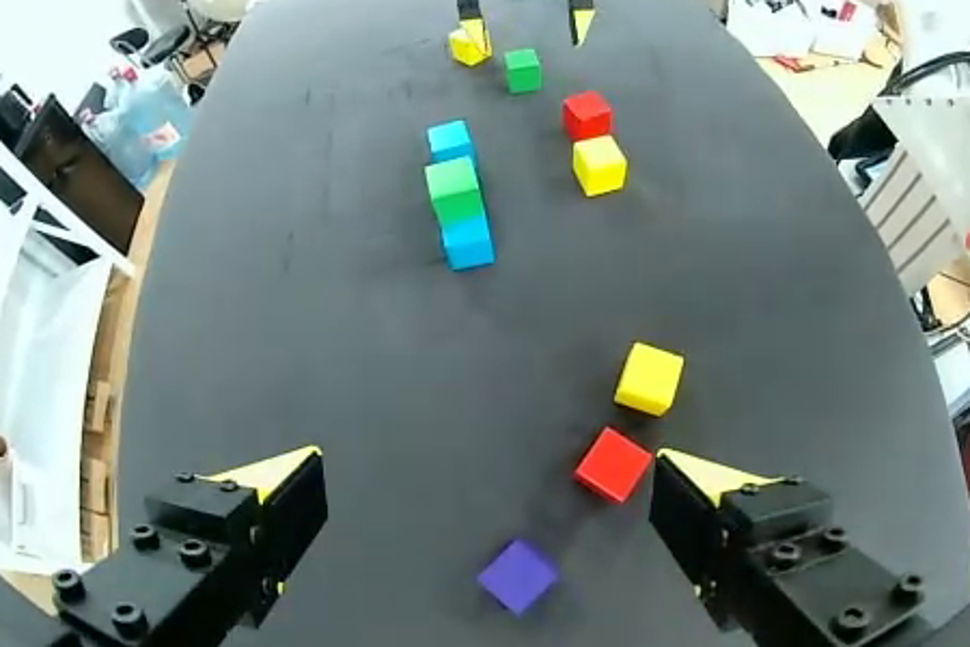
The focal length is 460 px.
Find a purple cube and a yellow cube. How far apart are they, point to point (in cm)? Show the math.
Purple cube: pixel (520, 572), depth ≈ 19.9 cm
Yellow cube: pixel (649, 378), depth ≈ 23.8 cm
Gap across the image ≈ 12.0 cm
Depth gap = 23.8 - 19.9 = 3.9 cm
Distance = √(gap across the image² + depth gap²) = √(12.0² + 3.9²) = 12.6 cm
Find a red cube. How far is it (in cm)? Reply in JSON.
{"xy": [617, 462], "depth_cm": 22.0}
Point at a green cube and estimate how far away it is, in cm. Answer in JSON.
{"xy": [453, 184], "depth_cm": 28.2}
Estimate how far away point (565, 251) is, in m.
0.316
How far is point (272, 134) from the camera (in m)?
0.430
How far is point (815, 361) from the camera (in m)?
0.249
